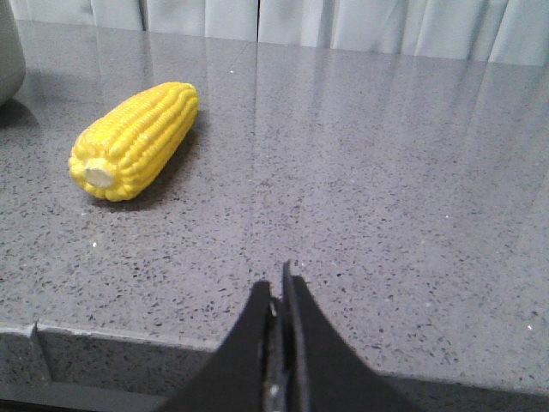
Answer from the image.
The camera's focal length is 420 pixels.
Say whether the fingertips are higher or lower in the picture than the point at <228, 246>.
lower
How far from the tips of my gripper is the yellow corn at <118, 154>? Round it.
18 centimetres
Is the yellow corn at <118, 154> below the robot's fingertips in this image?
no
